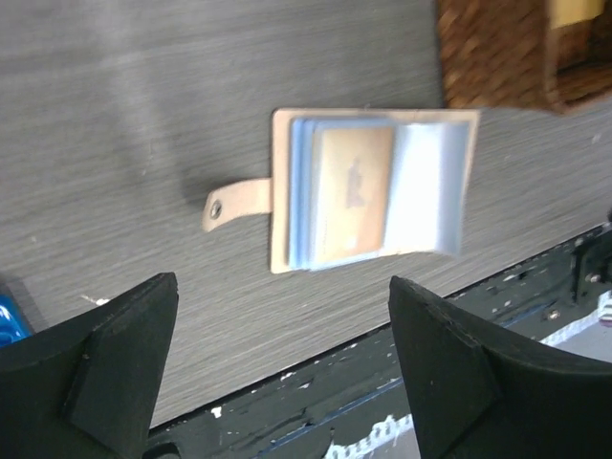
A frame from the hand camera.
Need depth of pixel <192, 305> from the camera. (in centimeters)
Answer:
~25.6 centimeters
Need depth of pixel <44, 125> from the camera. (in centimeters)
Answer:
~19.0 centimeters
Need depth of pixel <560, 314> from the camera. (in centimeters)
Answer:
~44.8 centimeters
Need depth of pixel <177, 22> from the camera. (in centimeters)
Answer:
~20.2 centimeters
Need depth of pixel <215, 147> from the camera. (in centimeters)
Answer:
~23.1 centimeters
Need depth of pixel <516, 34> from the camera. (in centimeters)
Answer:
~22.2 centimeters
